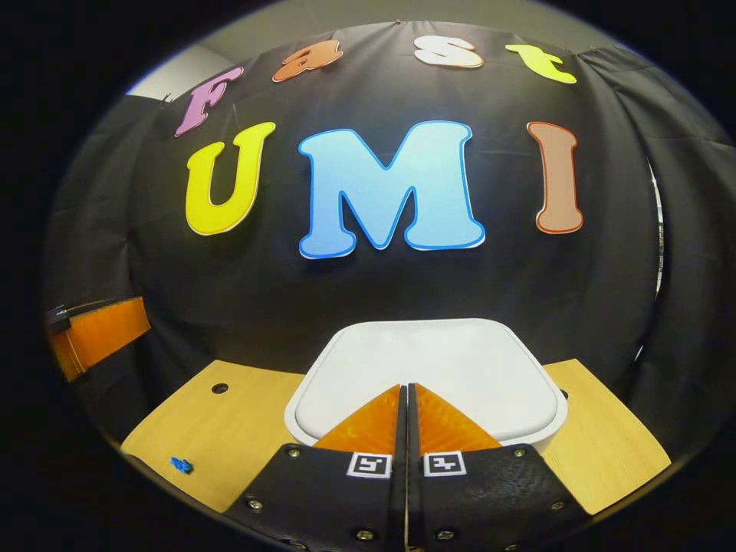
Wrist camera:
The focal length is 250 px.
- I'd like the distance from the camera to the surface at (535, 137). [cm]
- 35.7 centimetres
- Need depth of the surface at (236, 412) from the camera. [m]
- 0.469 metres
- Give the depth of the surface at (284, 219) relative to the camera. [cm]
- 50.1 centimetres
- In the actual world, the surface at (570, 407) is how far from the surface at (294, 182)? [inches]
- 32.0 inches
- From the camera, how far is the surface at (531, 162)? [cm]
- 37.8 centimetres
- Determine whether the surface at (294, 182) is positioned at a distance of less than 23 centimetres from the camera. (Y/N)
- N
